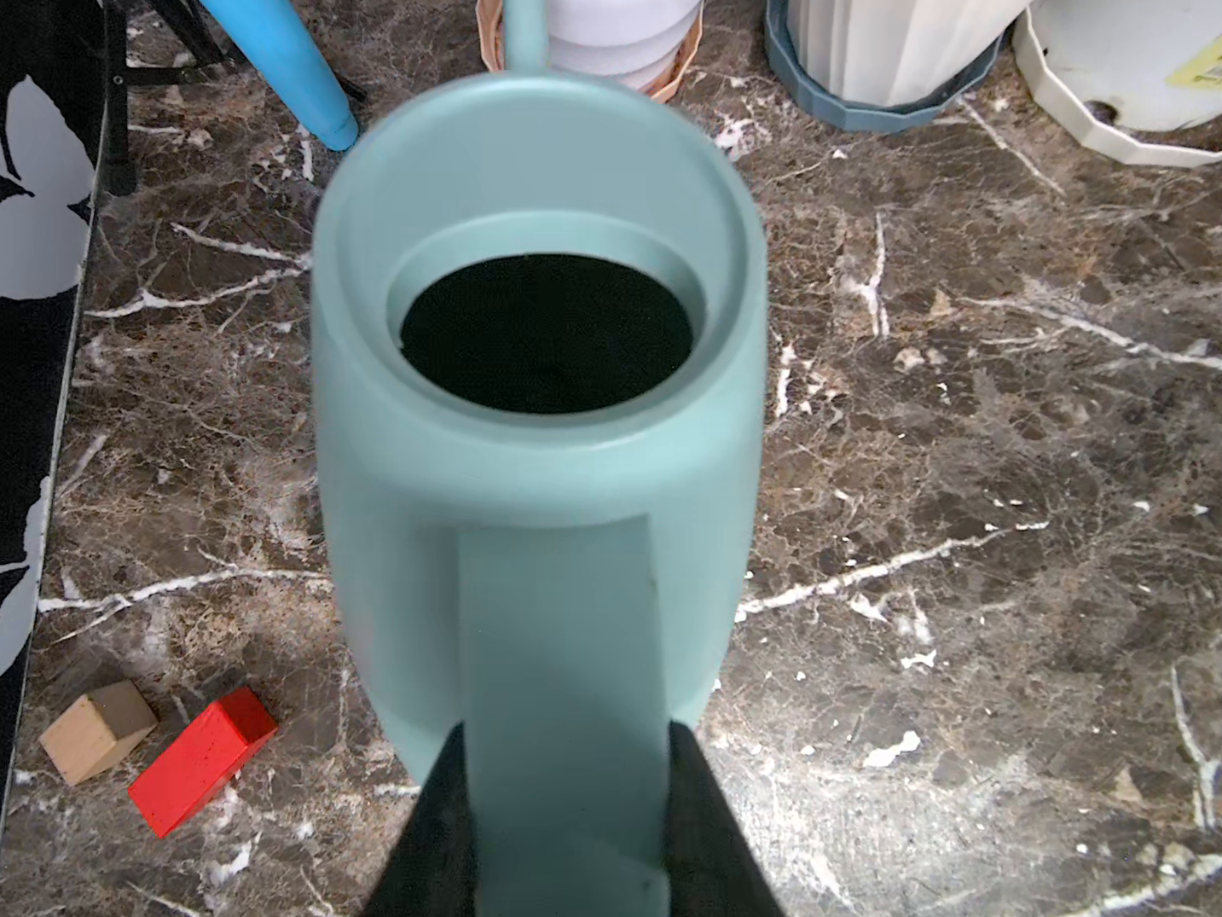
Now find how far the red block at x=225, y=734 is from the wooden block at x=100, y=728. Report lengths in millimetres.
62 mm
What's the red block at x=225, y=734's width (millimetres)?
31 mm
